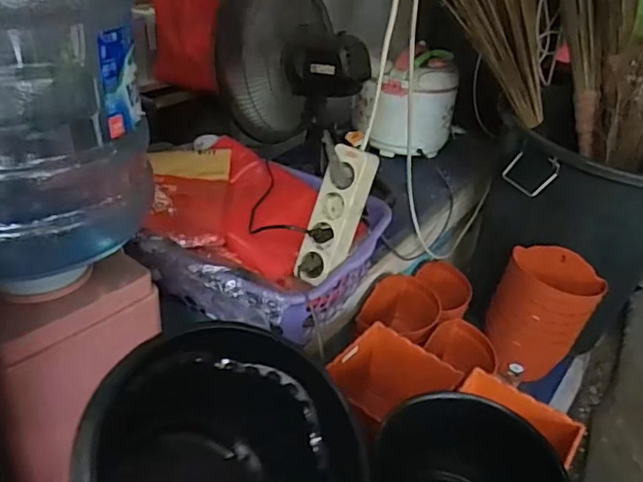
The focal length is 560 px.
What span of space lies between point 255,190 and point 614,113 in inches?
33.14

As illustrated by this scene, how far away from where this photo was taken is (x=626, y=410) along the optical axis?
1.711 metres

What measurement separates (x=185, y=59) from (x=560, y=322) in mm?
1515

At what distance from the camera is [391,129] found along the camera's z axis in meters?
1.390

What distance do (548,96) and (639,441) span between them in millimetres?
1101

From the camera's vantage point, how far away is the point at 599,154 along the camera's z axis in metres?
1.236

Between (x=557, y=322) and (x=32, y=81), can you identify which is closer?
(x=32, y=81)

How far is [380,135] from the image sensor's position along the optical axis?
1.408 meters

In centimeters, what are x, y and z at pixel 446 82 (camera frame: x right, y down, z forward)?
(30.2, -38.3, 132.7)

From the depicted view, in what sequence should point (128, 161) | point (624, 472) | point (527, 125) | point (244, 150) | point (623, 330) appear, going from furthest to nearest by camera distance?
point (623, 330) > point (624, 472) > point (527, 125) > point (244, 150) > point (128, 161)

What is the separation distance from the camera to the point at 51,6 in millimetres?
486

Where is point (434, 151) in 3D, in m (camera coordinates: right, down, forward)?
(0.292, -0.231, 1.429)

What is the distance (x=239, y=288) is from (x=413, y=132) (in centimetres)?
79.2

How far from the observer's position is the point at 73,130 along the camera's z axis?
0.547 m

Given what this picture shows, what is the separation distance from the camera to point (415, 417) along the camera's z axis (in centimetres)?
67.8

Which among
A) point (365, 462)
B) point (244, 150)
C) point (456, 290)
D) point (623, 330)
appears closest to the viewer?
point (365, 462)

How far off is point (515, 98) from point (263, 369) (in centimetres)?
85.5

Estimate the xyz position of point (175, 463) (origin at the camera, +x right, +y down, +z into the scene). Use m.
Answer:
(-0.146, 0.224, 0.569)

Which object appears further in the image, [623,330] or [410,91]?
[623,330]

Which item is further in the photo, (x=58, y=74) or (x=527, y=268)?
(x=527, y=268)

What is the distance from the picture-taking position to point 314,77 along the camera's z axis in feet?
3.433

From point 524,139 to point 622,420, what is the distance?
111.6 centimetres

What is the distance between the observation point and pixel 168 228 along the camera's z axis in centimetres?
79.5
